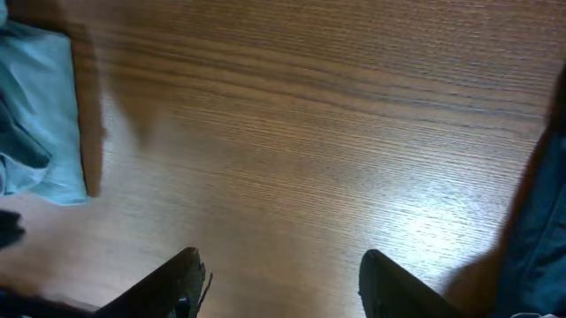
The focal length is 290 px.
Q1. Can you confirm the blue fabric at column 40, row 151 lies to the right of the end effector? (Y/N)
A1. N

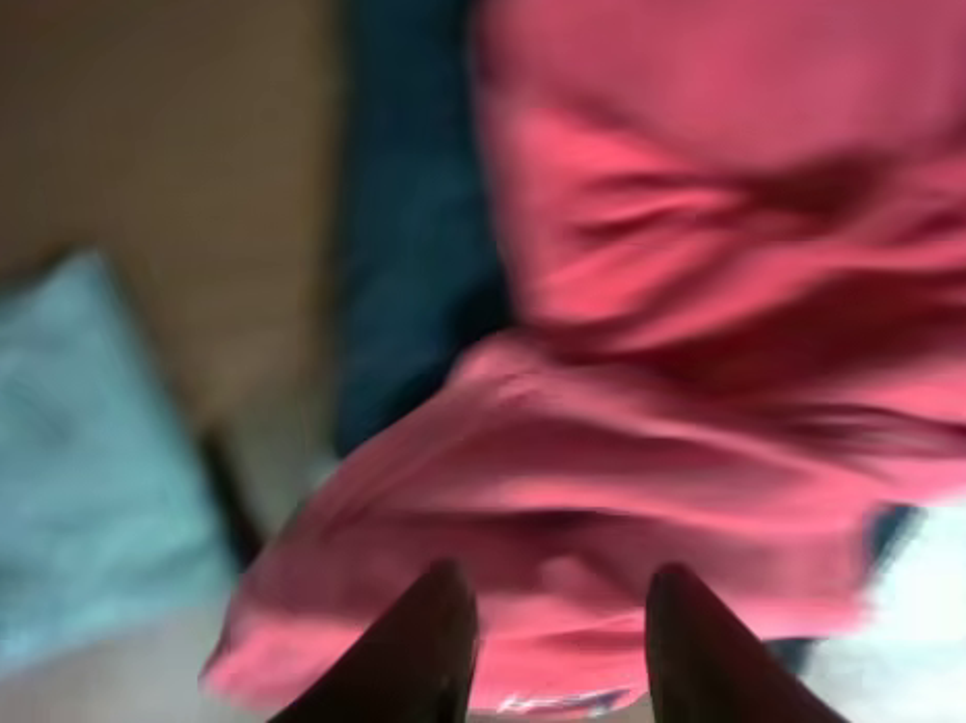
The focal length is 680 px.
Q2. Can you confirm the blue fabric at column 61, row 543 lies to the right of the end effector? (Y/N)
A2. N

